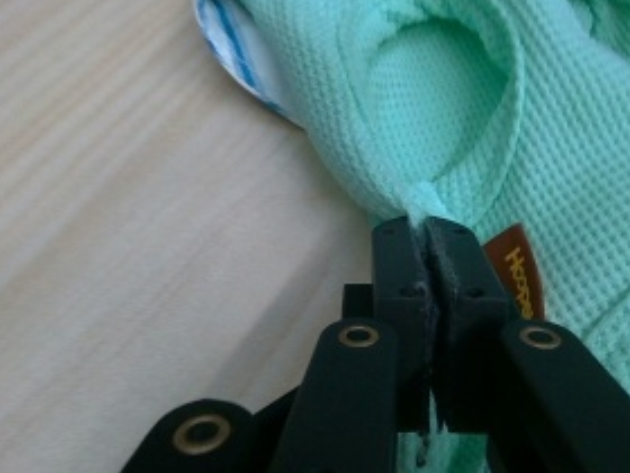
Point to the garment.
(574, 127)

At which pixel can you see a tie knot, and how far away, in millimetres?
Not in this picture.

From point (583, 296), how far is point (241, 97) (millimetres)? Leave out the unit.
104

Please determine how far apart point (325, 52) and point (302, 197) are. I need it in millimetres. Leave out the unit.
40

